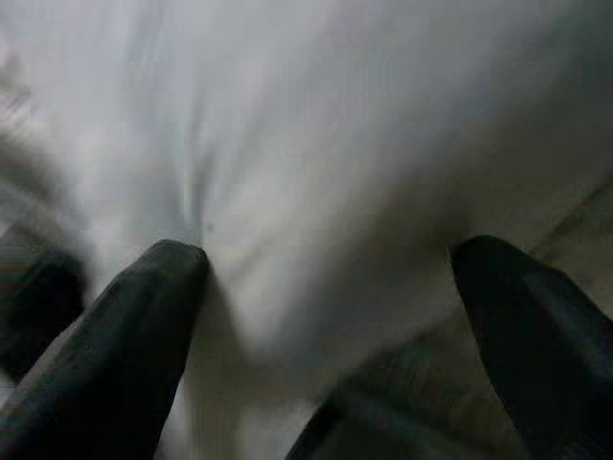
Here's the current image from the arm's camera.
What's the camera's distance to the surface at (130,280)?
2.7 inches
Find the distance between the surface at (306,102) and the camera.
2.7 inches
Tell me the distance from the camera to the surface at (465,126).
2.7 inches
What distance separates the surface at (154,294) from the surface at (240,327)?
0.9 inches
the depth at the surface at (192,351)?
3.6 inches
Check whether the distance from the camera to the surface at (154,294) exceeds 6 inches. True or false?
false
